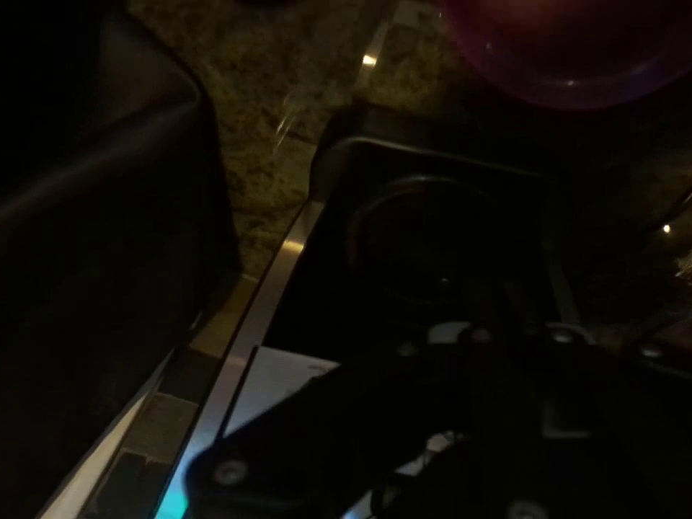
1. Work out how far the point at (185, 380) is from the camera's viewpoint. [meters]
0.446 meters.
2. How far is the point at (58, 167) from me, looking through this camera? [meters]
0.356 meters.
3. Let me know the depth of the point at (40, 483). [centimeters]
34.8 centimeters.
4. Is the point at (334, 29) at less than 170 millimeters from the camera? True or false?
False.
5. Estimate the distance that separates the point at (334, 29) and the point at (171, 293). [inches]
9.2 inches.
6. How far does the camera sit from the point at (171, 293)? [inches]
17.0 inches.
